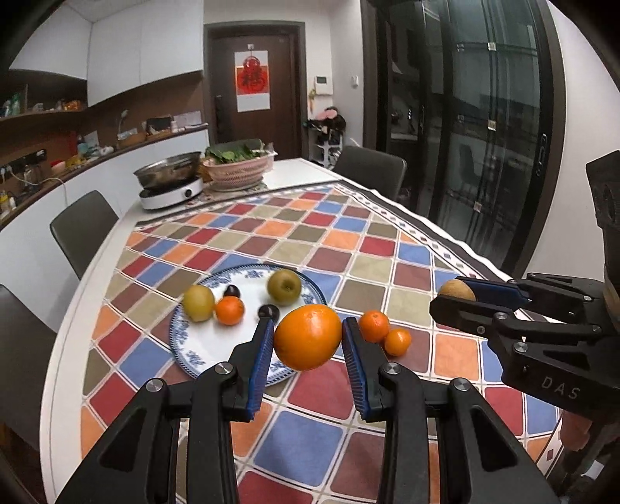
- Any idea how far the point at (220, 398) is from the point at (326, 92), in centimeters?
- About 255.4 cm.
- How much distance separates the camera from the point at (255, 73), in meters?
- That's 1.725 m.
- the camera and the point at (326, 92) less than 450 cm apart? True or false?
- True.
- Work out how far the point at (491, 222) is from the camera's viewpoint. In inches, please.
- It's 41.0 in away.
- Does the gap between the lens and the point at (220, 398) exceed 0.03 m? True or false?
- True.
